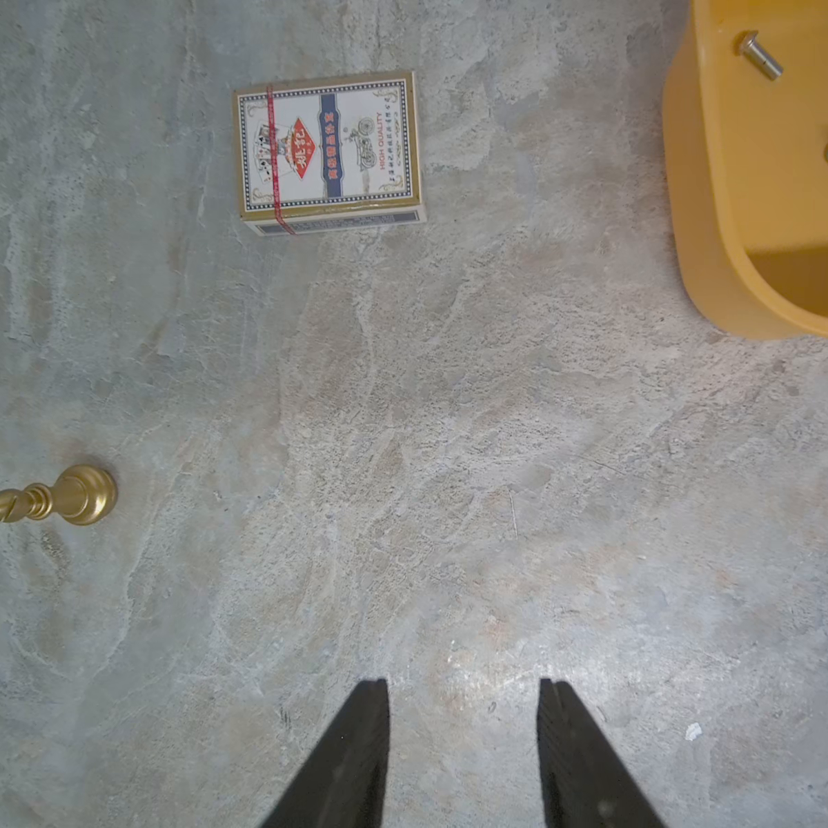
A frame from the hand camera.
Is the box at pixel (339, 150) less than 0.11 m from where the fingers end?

no

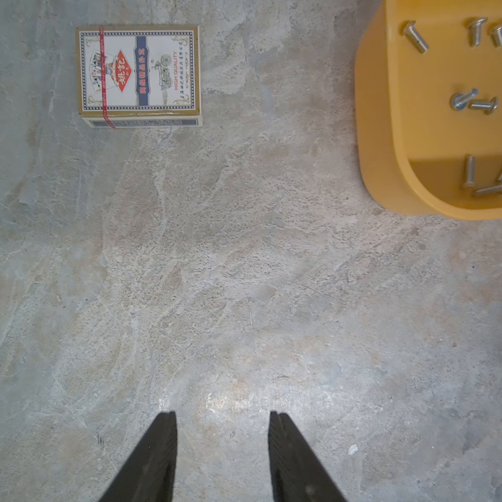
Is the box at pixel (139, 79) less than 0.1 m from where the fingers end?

no

